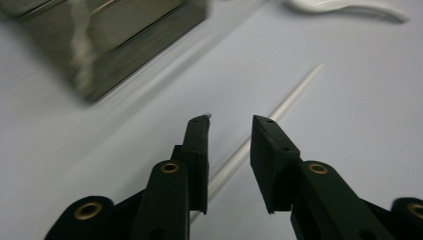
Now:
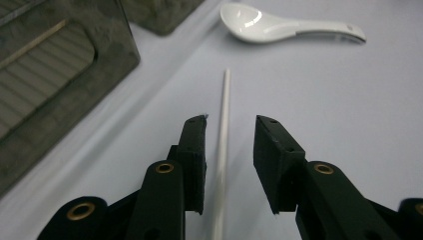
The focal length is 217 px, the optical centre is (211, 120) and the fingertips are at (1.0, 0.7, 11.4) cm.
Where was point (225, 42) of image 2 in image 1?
[280, 10]
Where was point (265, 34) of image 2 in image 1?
[318, 5]
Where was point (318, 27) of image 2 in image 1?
[366, 4]
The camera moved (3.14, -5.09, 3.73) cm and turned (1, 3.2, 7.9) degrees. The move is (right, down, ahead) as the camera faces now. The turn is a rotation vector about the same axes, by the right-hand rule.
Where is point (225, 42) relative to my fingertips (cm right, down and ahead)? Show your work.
Match in image 1: (280, 10)
Lens distortion: small
With the camera's turn undone = (280, 10) rotated by (-1, -3.2, -7.9) degrees = (251, 9)
Parallax in y = 9 - 42 = -33 px
Pixels from centre = 9 - 120 = -111 px
Depth = (focal length · move down - pixels from centre · move ahead) / parallax = (217 · (-5.09) - (-111) · 3.73) / (-33) = (-1104.53 - (-414.03)) / (-33) = -690.5 / (-33) = 20.9 cm
Right of the camera = (x - centre x) · depth / focal length = (225 - 211) · 20.9 / 217 = 1.3 cm
Down from the camera = (y - centre y) · depth / focal length = (42 - 120) · 20.9 / 217 = -7.5 cm
From the fingertips = (right, down, depth) - fingertips = (1.3, -7.5, 20.9) - (1.0, 0.7, 11.4) = (0.3, -8.2, 9.5) cm
Is that point where the fingertips would close? no
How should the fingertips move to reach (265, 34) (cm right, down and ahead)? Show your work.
Match in image 1: (318, 5)
Lens distortion: small
With the camera's turn undone = (318, 5) rotated by (-1, -3.2, -7.9) degrees = (287, 0)
Parallax in y = 0 - 34 = -34 px
Pixels from centre = 0 - 120 = -120 px
Depth = (focal length · move down - pixels from centre · move ahead) / parallax = (217 · (-5.09) - (-120) · 3.73) / (-34) = (-1104.53 - (-447.6)) / (-34) = -656.93 / (-34) = 19.3 cm
Right of the camera = (x - centre x) · depth / focal length = (265 - 211) · 19.3 / 217 = 4.8 cm
Down from the camera = (y - centre y) · depth / focal length = (34 - 120) · 19.3 / 217 = -7.6 cm
From the fingertips = (right, down, depth) - fingertips = (4.8, -7.6, 19.3) - (1.0, 0.7, 11.4) = (3.8, -8.3, 7.9) cm
Is that point where the fingertips would close? no
